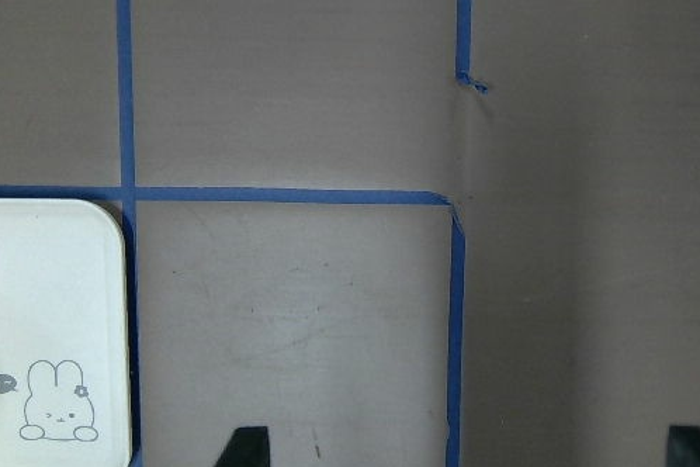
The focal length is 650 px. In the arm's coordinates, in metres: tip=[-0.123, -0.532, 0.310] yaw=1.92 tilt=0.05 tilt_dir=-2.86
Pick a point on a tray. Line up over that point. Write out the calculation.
Tray: pixel (49, 391)
Where the gripper would land: (442, 258)
Error right in the image ≈ -0.296 m
Error up in the image ≈ -0.097 m
Image right, in the arm's axes = (cos(yaw), sin(yaw)) = (cos(1.92), sin(1.92)) = (-0.342, 0.940)
Image up, in the arm's axes = (-sin(yaw), cos(yaw)) = (-0.940, -0.342)
Move = error right × image right + error up × image up = -0.296 × (-0.342, 0.940) + (-0.097) × (-0.940, -0.342) = (0.192, -0.245) m
Target = tip + move = (-0.123, -0.532) + (0.192, -0.245) = (0.069, -0.777) m
Distance to move = √(0.192² + (-0.245)²) = 0.311 m
Already lined up (within 0.02 m)? 0.311 ≥ 0.02, so no
